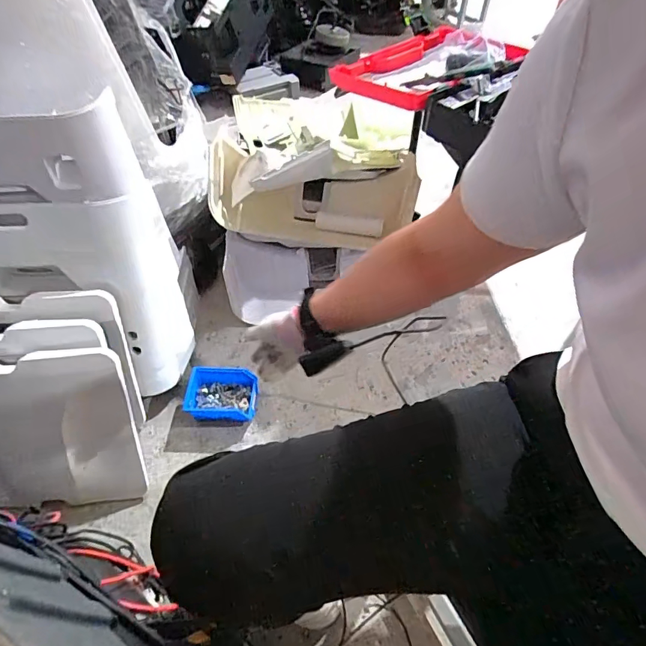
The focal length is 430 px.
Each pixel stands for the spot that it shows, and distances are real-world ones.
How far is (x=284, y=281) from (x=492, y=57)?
26.16 inches

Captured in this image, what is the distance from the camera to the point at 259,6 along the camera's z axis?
174.8cm

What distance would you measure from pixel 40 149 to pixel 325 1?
2029 millimetres

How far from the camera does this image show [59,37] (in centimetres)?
73.6

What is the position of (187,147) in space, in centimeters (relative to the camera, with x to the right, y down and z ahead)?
(-33.4, -43.2, 106.2)

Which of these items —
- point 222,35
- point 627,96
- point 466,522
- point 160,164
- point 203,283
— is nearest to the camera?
point 627,96

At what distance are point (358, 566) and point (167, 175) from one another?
34.87 inches

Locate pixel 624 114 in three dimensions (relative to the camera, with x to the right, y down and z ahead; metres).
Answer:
(0.142, -0.098, 0.203)

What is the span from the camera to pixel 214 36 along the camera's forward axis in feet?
5.317

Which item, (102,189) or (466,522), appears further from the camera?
(102,189)

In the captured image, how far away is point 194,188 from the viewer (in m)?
1.072

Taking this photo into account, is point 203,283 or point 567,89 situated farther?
point 203,283

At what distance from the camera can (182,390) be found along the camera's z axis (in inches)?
39.10

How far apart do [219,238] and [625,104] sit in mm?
1127

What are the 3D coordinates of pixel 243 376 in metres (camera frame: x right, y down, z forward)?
(-0.177, 0.118, 0.958)

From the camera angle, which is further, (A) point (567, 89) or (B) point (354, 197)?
(B) point (354, 197)

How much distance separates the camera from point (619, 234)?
0.748 feet

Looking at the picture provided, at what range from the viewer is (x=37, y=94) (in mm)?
803

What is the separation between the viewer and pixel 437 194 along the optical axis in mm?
1439

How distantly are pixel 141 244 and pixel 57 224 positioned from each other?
0.143 metres

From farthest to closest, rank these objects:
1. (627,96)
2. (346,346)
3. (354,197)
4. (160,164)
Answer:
(354,197)
(160,164)
(346,346)
(627,96)

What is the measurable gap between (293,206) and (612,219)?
958mm

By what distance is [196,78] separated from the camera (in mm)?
1678
